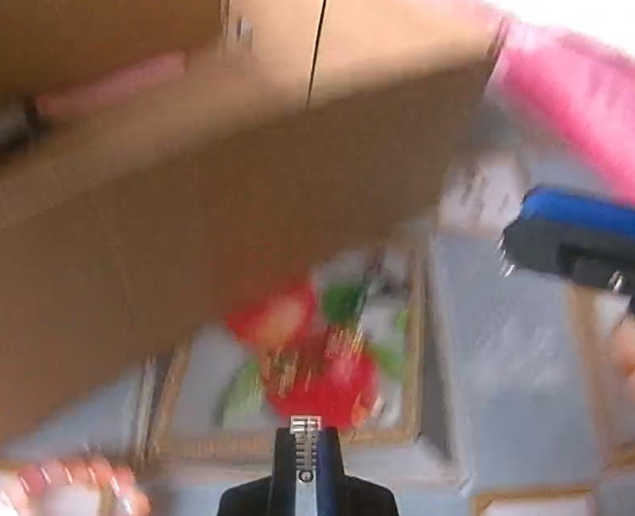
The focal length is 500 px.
- Point column 266, row 397 vs the open cardboard box located at column 69, row 234: is the first one nearer the camera? (Y/N)
- N
- How far from the camera would you say point column 633, row 2 is?
- Roughly 44.3 cm.
- Checking: how far is point column 203, row 60 from my camera right now?
- About 35.7 cm from the camera.
- i need the depth for point column 544, row 26
- Roughly 45.0 cm from the viewpoint.
